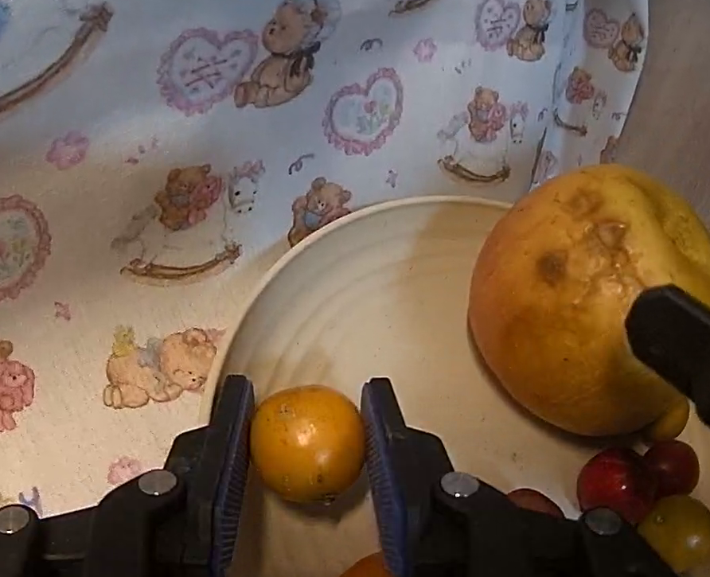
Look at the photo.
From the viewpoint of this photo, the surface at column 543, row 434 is 6.1 inches away.
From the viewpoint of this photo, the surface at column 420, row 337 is 6.6 inches away.
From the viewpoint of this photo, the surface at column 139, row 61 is 3.7 inches away.
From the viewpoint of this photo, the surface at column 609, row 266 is 4.5 inches away.
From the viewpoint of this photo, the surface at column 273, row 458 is 4.1 inches away.
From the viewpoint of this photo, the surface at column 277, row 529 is 4.6 inches away.
